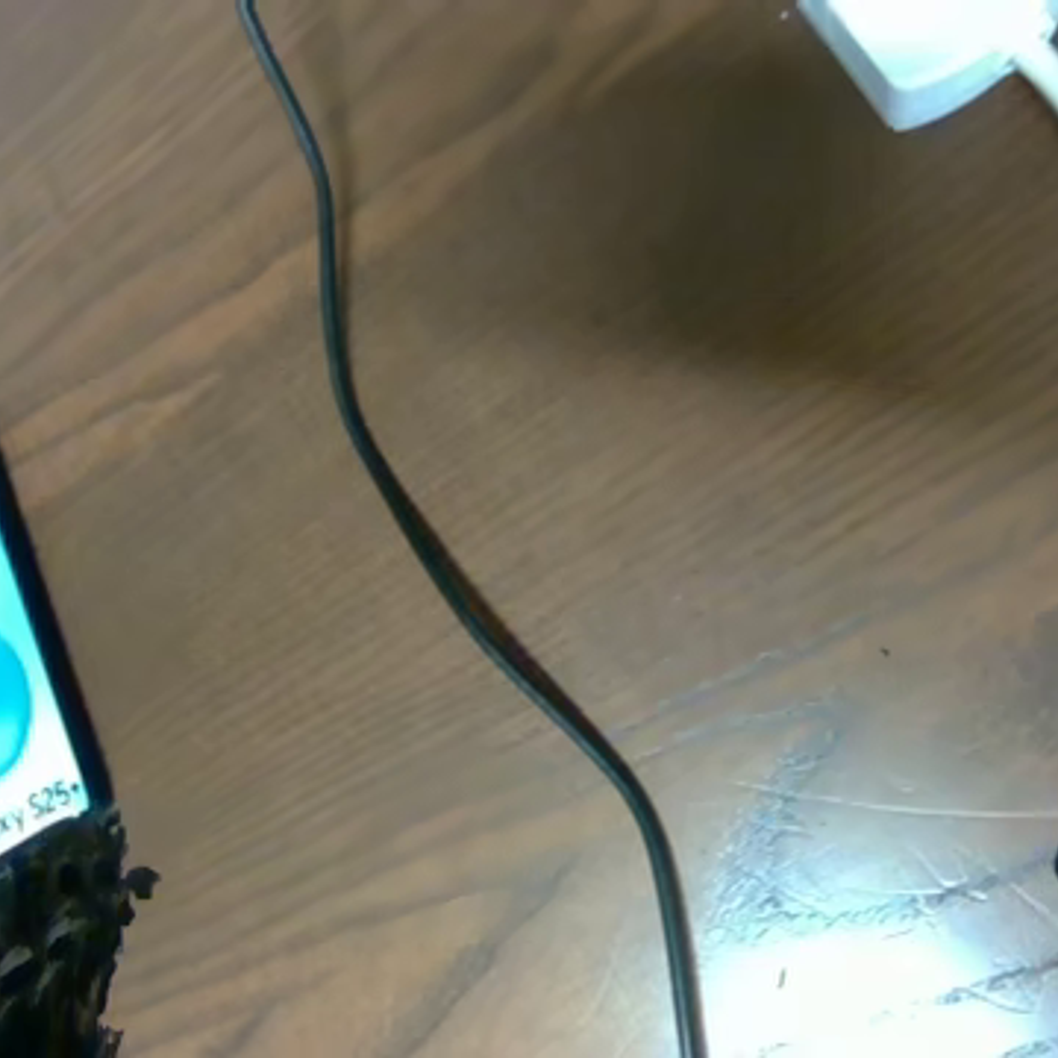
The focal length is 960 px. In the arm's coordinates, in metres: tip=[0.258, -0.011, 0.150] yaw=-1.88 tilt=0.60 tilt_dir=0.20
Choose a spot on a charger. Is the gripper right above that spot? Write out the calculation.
Charger: pixel (927, 48)
Going straight down, the gripper lands at: (756, 712)
Offset right in the picture ≈ 0.044 m
Offset up in the picture ≈ 0.156 m
Picture right, in the arm's axes = (cos(yaw), sin(yaw)) = (cos(-1.88), sin(-1.88)) = (-0.304, -0.953)
Picture up, in the arm's axes = (-sin(yaw), cos(yaw)) = (0.953, -0.304)
Move = offset right × picture right + offset up × picture up = 0.044 × (-0.304, -0.953) + 0.156 × (0.953, -0.304) = (0.135, -0.089) m
Goal = tip + move = (0.258, -0.011) + (0.135, -0.089) = (0.393, -0.100) m
Distance to move = √(0.135² + (-0.089)²) = 0.162 m
Lined up (within 0.02 m)? 0.162 ≥ 0.02, so no
